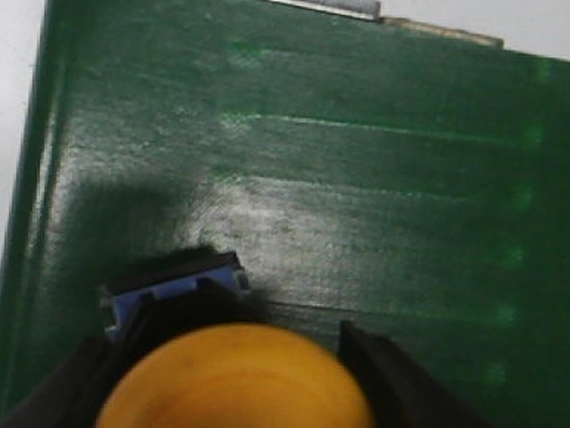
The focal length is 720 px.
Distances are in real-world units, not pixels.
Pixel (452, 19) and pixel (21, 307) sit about 0.174 meters from each other.
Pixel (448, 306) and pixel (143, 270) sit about 0.075 meters from each other.
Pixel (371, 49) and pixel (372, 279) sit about 0.056 meters from each other.
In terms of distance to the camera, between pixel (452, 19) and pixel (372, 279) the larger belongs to pixel (452, 19).
